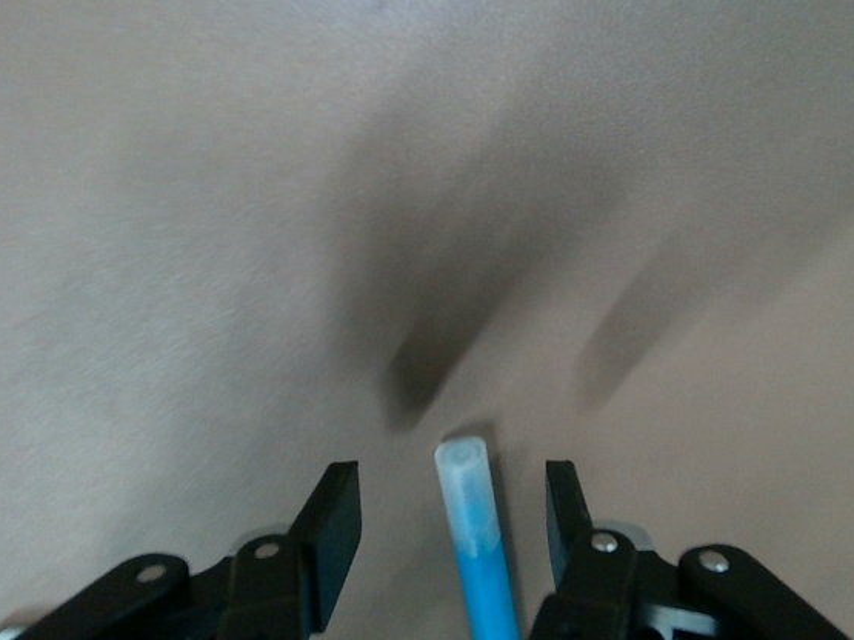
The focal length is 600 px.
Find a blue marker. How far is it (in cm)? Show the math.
Location: (474, 542)
Edge pixels: (453, 544), (502, 535)
Span in pixels = √((502 - 453)² + (544 - 535)²) = 50 px
Real span ≈ 1.5 cm
Distance = focal length · real span / span in pixels = 600 · 1.5 / 50 = 18.0 cm
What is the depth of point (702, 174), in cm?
16.2
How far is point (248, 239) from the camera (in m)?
0.15
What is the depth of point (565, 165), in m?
0.16
